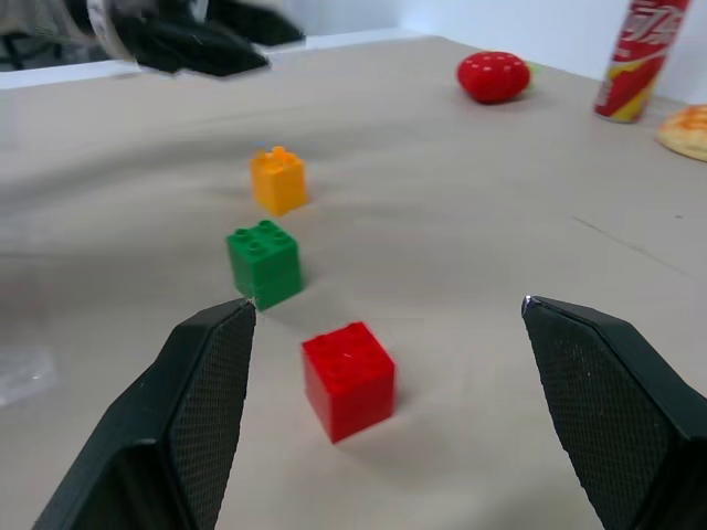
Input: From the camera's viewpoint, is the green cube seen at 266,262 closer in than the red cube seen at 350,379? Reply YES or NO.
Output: NO.
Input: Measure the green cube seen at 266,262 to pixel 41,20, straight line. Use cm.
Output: 22.3 cm or so.
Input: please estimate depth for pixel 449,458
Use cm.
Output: Pixel 449,458 sits about 18.3 cm away.
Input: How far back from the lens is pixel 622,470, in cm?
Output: Approximately 6.7 cm.
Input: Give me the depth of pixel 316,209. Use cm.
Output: It's roughly 34.9 cm from the lens.
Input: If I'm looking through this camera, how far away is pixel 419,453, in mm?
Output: It's roughly 185 mm from the lens.
